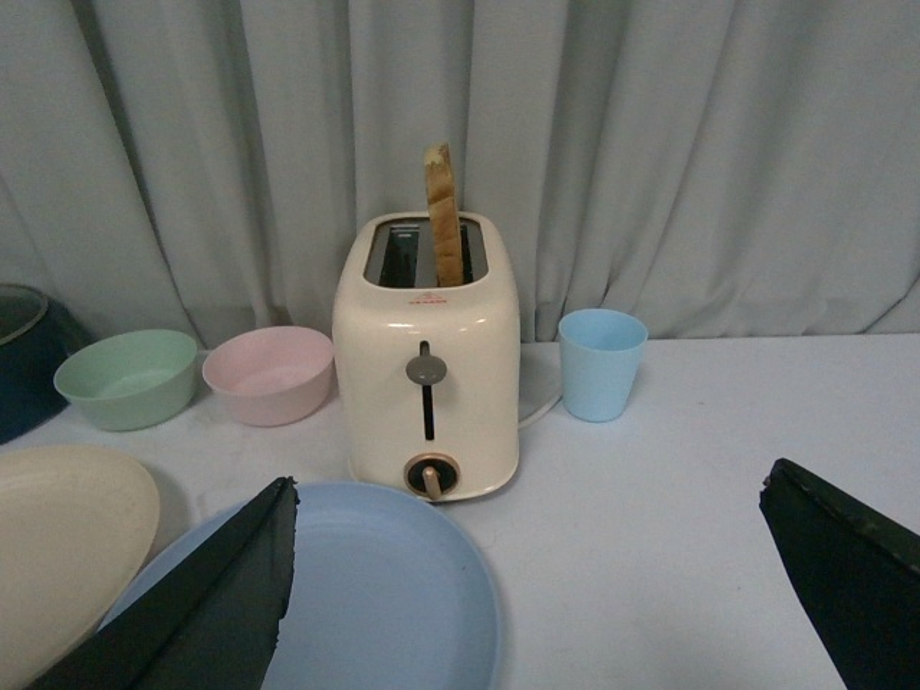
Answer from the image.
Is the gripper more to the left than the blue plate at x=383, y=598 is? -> Nope
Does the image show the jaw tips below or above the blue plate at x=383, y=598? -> Above
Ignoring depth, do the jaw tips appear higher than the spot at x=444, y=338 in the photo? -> Nope
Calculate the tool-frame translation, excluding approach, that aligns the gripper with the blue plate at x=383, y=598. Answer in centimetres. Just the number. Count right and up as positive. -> -5.8, -25.1
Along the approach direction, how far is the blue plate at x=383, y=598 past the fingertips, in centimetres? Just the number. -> 16.2
